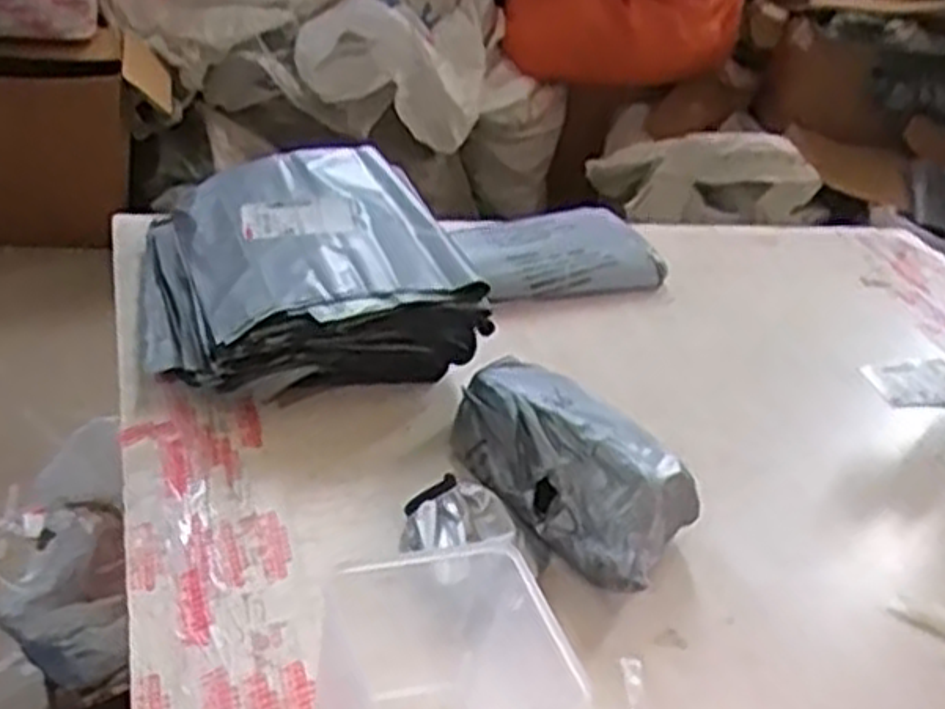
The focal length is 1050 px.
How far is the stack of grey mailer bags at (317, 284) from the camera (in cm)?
119.0
